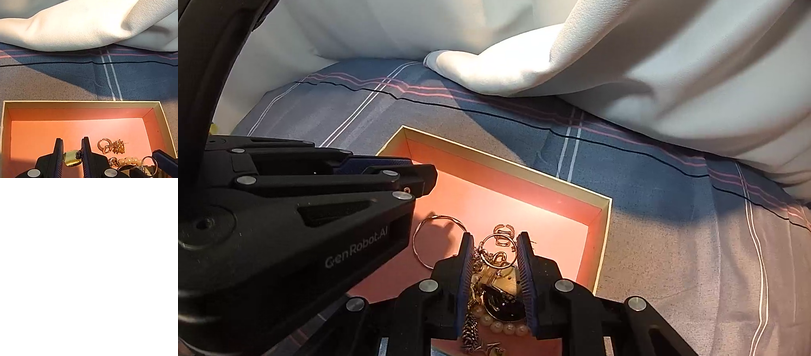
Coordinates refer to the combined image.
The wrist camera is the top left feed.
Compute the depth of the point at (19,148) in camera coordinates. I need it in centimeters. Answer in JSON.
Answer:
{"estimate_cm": 17.6}
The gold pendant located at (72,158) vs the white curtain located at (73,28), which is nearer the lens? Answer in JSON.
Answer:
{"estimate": "gold pendant"}
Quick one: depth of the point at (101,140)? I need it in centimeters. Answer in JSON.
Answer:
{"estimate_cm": 20.9}
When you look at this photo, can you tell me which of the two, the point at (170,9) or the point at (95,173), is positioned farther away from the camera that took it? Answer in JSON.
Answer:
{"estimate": "point at (170,9)"}
